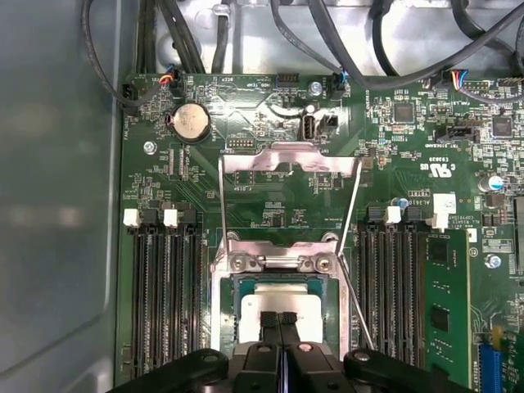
Splitting the image down the middle and listing items per half, on which half's list, right or left, does the green memory card at (446, 312) not appear?
Answer:
left
If a divider were set up midway between the coin battery at (188, 122) and the green memory card at (446, 312), which compartment would the coin battery at (188, 122) end up in, from the camera's view: left or right?
Answer:
left
